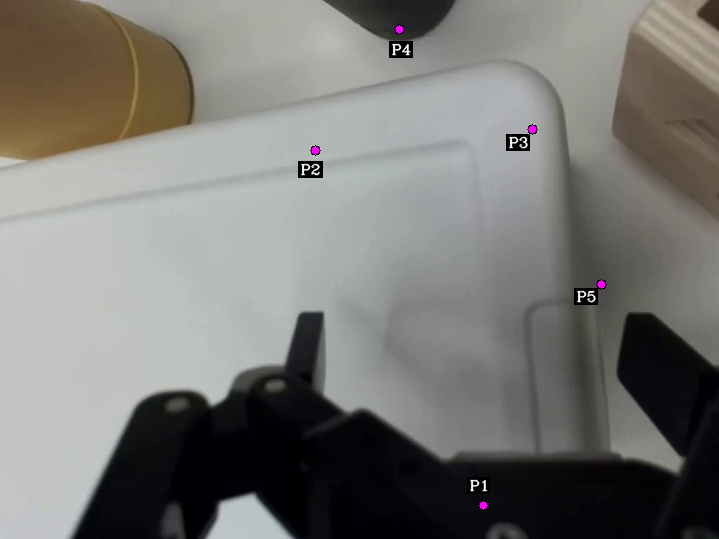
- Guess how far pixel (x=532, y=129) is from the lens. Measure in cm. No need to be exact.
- 15 cm, roughly.
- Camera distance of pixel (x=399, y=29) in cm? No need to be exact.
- The camera is 27 cm from pixel (x=399, y=29).
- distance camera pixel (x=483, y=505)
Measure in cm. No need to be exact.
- Roughly 7 cm.
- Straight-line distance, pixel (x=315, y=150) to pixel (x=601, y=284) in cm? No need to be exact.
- About 16 cm, straight-line.
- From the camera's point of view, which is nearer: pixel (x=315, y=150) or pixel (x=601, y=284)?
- That would be pixel (x=315, y=150).
